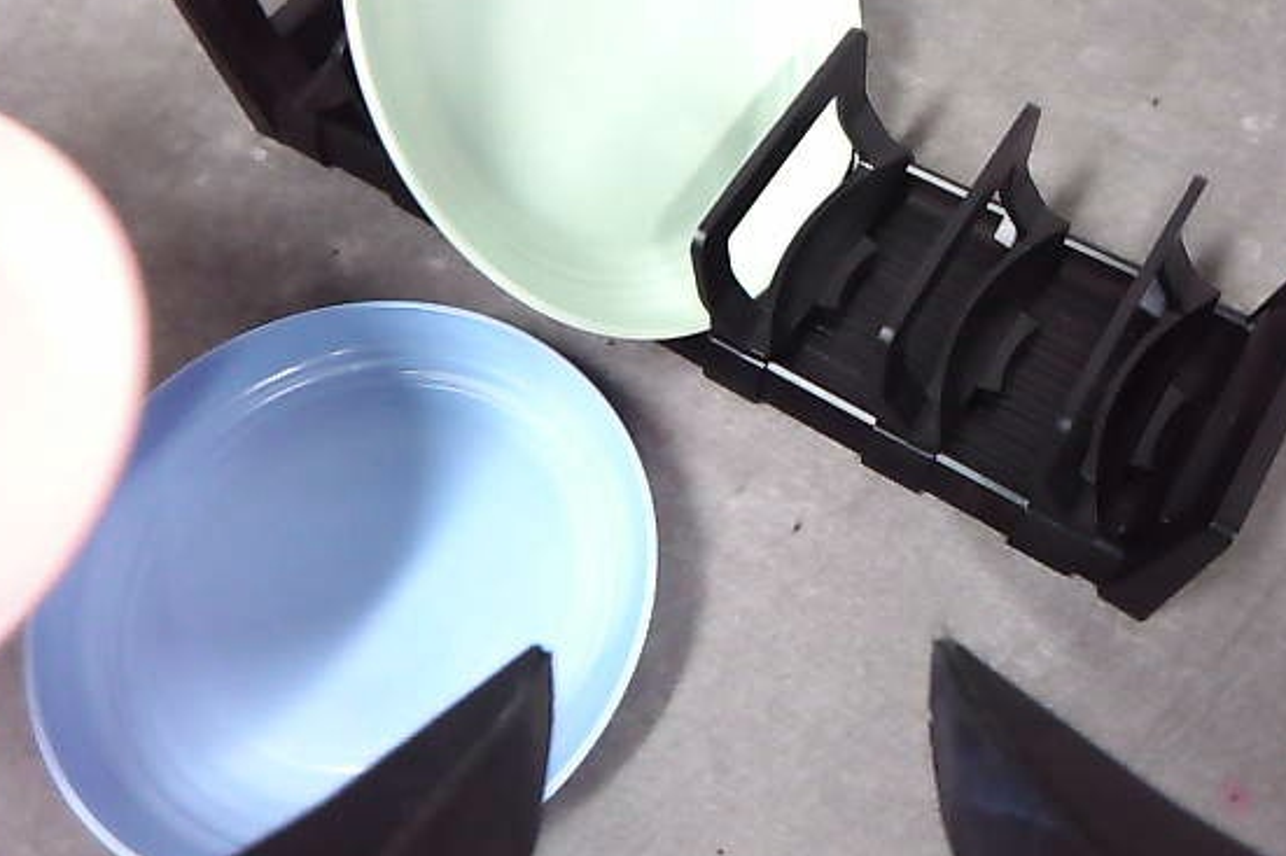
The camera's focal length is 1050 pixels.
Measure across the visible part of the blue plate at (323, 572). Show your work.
Actual span ≈ 19.6 cm
Opposite edges: (23, 650), (653, 502)
Span in pixels = sqrt((653 - 23)^2 + (650 - 502)^2) = 647 px
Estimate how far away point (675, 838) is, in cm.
32.4
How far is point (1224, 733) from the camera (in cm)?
33.3
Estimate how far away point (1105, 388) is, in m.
0.364
